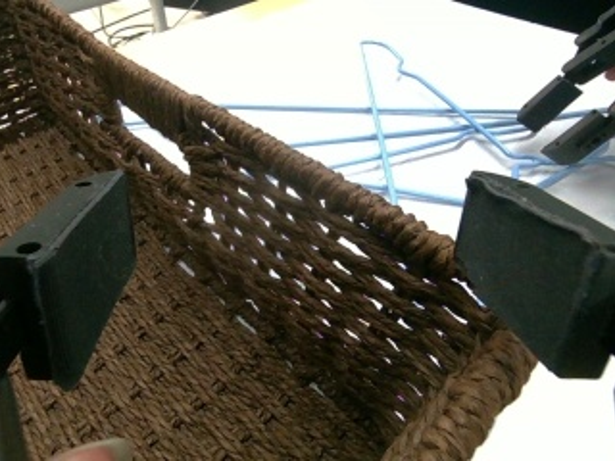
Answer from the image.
1. I'd like the distance from the camera to the point at <552, 58>.
roughly 47.7 centimeters
2. In this picture, how far from the camera is the point at <521, 277>?
roughly 8.2 centimeters
3. Need depth of the point at <227, 342> from the camera.
roughly 21.3 centimeters
4. Quick one: depth of the point at <279, 168>?
roughly 14.6 centimeters
5. Is the point at <419, 291> nearer to the point the photo was taken from than the point at <483, 31>?
yes
6. How far back from the lens is the point at <542, 183>?
roughly 32.5 centimeters
7. Now find how far the point at <552, 58> is from the point at <521, 277>.
roughly 49.6 centimeters
